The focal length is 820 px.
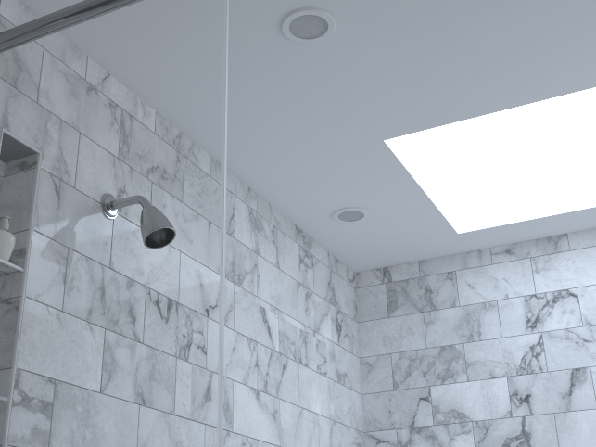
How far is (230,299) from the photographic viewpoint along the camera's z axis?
5.45m

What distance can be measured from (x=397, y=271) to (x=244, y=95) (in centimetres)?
177

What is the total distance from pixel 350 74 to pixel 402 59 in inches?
14.4

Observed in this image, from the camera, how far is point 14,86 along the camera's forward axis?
5.65 metres

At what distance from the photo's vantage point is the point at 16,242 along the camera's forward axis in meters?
5.14

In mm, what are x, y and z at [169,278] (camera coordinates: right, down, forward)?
(-832, 356, 5298)

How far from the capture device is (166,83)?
19.3 ft

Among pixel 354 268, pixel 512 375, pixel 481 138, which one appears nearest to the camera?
pixel 481 138

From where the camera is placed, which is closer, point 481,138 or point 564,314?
point 481,138

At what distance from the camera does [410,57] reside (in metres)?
5.55

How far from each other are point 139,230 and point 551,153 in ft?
9.99

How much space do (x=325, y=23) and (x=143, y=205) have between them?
1751mm

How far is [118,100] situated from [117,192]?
76cm

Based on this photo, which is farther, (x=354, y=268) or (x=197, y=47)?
(x=354, y=268)

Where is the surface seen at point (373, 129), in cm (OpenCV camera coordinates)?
(52, -66, 574)

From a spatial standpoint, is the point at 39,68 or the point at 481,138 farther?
the point at 39,68

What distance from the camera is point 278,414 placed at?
5.17m

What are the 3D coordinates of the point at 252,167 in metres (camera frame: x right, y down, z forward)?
(-0.33, -0.41, 5.97)

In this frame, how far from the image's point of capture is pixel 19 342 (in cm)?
471

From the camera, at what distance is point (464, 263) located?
6.11m

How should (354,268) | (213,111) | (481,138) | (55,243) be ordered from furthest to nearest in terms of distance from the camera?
(354,268) > (213,111) > (55,243) > (481,138)

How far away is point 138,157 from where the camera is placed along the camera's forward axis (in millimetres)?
5687

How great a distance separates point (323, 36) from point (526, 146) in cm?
178
